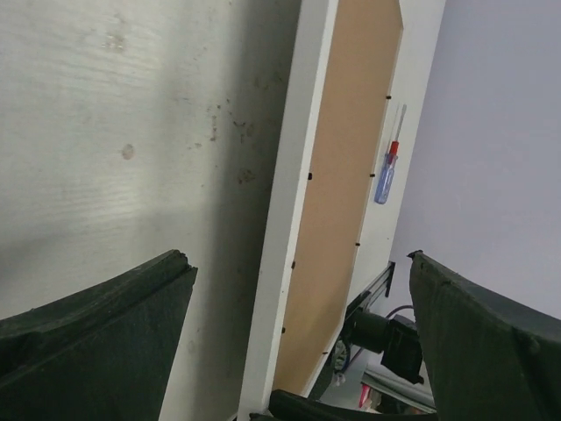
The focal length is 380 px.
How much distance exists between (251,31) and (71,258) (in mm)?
165

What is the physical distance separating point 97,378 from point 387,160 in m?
0.573

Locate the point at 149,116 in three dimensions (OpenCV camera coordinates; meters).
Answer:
(-0.062, -0.045, 0.186)

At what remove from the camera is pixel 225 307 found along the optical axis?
28.6 centimetres

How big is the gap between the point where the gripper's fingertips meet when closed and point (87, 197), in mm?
94

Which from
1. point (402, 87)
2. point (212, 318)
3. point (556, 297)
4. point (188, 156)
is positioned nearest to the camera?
point (188, 156)

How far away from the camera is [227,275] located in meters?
0.277

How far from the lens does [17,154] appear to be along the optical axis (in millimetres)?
141

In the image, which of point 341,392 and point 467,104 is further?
point 467,104

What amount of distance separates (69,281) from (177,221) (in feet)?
0.212

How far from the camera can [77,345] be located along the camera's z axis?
8.1 cm

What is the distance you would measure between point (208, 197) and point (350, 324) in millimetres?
473

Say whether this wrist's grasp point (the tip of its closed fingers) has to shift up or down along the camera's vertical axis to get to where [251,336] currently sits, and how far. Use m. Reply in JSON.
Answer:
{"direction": "down", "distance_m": 0.057}

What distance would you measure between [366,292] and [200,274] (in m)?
0.535

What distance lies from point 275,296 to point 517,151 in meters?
0.751

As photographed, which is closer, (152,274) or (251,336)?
(152,274)

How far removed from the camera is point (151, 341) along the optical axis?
0.115 metres

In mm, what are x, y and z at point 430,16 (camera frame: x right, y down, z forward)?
(273, -352, 667)

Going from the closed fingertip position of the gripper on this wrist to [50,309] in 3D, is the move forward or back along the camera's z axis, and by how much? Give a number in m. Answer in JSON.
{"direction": "back", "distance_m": 0.058}

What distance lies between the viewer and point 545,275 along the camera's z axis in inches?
29.56

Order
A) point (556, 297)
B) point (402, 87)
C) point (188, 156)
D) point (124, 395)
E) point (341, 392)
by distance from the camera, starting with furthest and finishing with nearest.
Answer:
1. point (556, 297)
2. point (341, 392)
3. point (402, 87)
4. point (188, 156)
5. point (124, 395)

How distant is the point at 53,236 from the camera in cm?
15.9

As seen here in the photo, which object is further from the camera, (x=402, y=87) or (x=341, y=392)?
(x=341, y=392)

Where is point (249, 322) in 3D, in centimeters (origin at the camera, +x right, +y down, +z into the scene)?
(-2.6, 9.5, 32.5)

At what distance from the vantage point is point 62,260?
0.164 metres

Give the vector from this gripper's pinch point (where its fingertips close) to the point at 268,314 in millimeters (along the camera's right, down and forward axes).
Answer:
(-13, 42, 75)

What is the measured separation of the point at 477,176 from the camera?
2.615 feet
